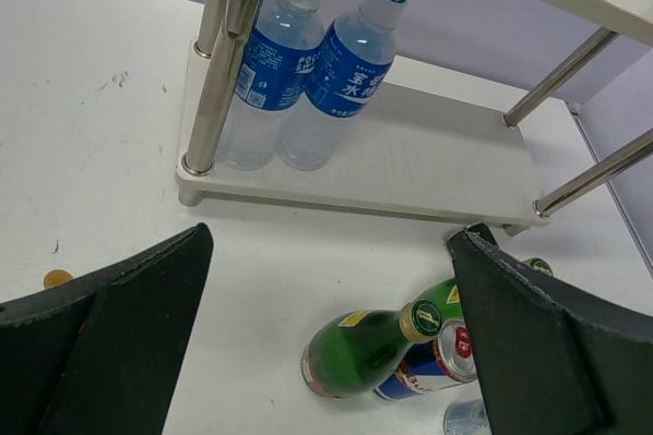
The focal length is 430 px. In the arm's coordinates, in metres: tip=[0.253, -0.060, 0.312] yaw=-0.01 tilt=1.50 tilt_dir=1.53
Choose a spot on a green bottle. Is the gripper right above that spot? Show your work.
Green bottle: at (357, 349)
Going straight down, the gripper lands at: (200, 384)
Error right in the image ≈ 0.100 m
Error up in the image ≈ 0.016 m
Image right, in the arm's axes = (cos(yaw), sin(yaw)) = (cos(-0.01), sin(-0.01)) = (1.000, -0.010)
Image up, in the arm's axes = (-sin(yaw), cos(yaw)) = (0.010, 1.000)
Move = error right × image right + error up × image up = 0.100 × (1.000, -0.010) + 0.016 × (0.010, 1.000) = (0.100, 0.015) m
Target = tip + move = (0.253, -0.060) + (0.100, 0.015) = (0.353, -0.045) m
Length of the move = √(0.100² + 0.015²) = 0.101 m
Lined up (within 0.02 m)? 0.101 ≥ 0.02, so no
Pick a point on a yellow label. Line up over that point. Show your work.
Yellow label: at (351, 321)
Going straight down, the gripper lands at: (200, 384)
Error right in the image ≈ 0.099 m
Error up in the image ≈ 0.041 m
Image right, in the arm's axes = (cos(yaw), sin(yaw)) = (cos(-0.01), sin(-0.01)) = (1.000, -0.010)
Image up, in the arm's axes = (-sin(yaw), cos(yaw)) = (0.010, 1.000)
Move = error right × image right + error up × image up = 0.099 × (1.000, -0.010) + 0.041 × (0.010, 1.000) = (0.099, 0.040) m
Target = tip + move = (0.253, -0.060) + (0.099, 0.040) = (0.352, -0.020) m
Length of the move = √(0.099² + 0.040²) = 0.107 m
Already lined up (within 0.02 m)? 0.107 ≥ 0.02, so no
